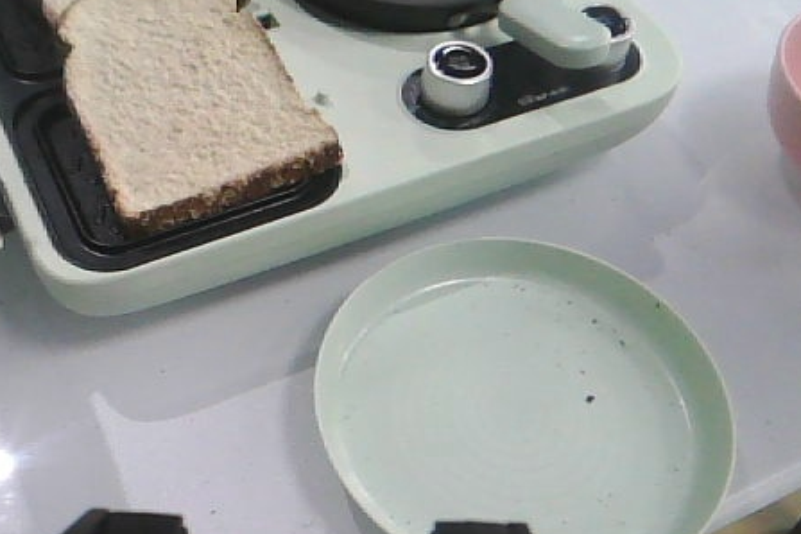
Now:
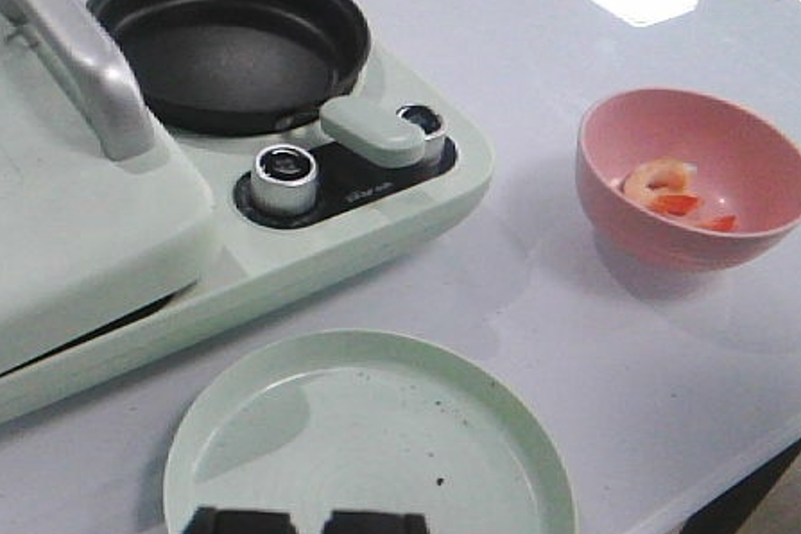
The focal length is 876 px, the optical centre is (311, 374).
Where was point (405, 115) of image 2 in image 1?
[591, 15]
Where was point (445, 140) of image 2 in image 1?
[629, 45]
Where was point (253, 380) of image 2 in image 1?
[407, 283]
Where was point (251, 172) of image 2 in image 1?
[423, 69]
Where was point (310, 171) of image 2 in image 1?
[485, 69]
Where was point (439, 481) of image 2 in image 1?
[589, 398]
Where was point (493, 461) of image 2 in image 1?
[648, 383]
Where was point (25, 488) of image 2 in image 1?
[184, 367]
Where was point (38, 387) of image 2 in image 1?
[204, 270]
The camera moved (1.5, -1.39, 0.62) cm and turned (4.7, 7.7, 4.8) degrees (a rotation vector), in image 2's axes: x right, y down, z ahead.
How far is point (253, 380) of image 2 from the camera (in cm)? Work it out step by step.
Same point in image 1: (407, 283)
Lens distortion: small
Without the rotation = (407, 283) rotated by (-4.7, -7.7, -4.8) degrees = (284, 353)
Parallax in x = 284 - 253 = 31 px
Pixels from centre = 284 - 311 = -27 px
Depth = (focal length × move right - pixels from centre × move ahead) / parallax = (876 × 1.5 - (-27) × 0.62) / 31 = (1314 - (-16.74)) / 31 = 1330.74 / 31 = 42.9 cm
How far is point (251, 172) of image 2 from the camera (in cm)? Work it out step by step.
Same point in image 1: (423, 69)
Lens distortion: small
Without the rotation = (423, 69) rotated by (-4.7, -7.7, -4.8) degrees = (281, 146)
Parallax in x = 281 - 251 = 30 px
Pixels from centre = 281 - 311 = -30 px
Depth = (focal length × move right - pixels from centre × move ahead) / parallax = (876 × 1.5 - (-30) × 0.62) / 30 = (1314 - (-18.6)) / 30 = 1332.6 / 30 = 44.4 cm
